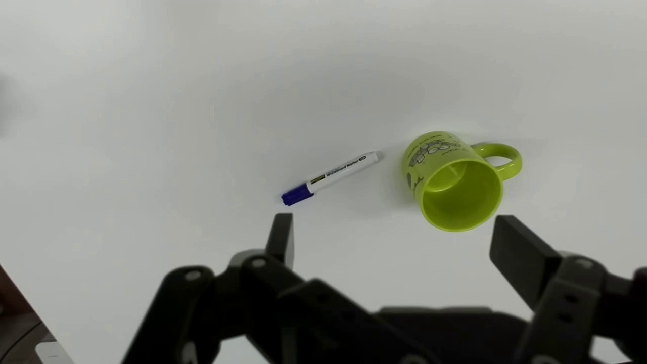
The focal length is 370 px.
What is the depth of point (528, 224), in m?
0.514
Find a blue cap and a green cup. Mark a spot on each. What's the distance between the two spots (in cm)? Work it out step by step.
Blue cap: pixel (299, 192), depth: about 47.0 cm
Green cup: pixel (455, 181), depth: about 46.4 cm
Difference in the image plane: about 19.5 cm
Depth difference = 47.0 - 46.4 = 0.6 cm
Distance = sqrt(difference in the image plane^2 + depth difference^2) = sqrt(19.5^2 + 0.6^2) = 19.5 cm
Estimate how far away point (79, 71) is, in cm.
41.8
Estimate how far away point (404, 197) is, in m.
0.490
